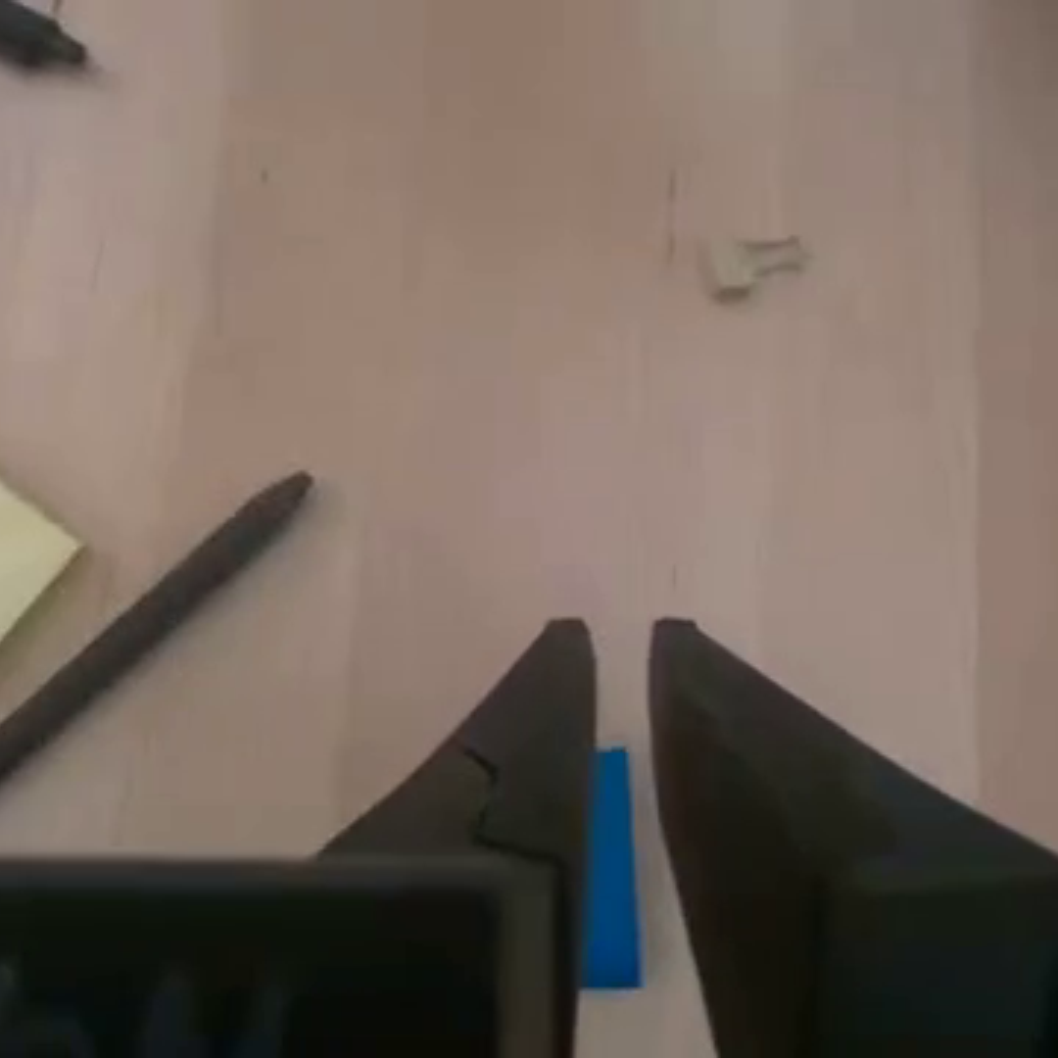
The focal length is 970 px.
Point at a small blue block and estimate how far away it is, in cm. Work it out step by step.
Position in the image: (612, 915)
Opposite edges: (612, 750), (612, 988)
Size in pixels = 988 - 750 = 238 px
Actual size ≈ 4.8 cm
Distance from the camera = focal length × actual size / size in pixels = 970 × 4.8 / 238 = 19.6 cm
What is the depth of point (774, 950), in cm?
6.8
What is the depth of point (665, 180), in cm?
23.9
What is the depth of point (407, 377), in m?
0.229
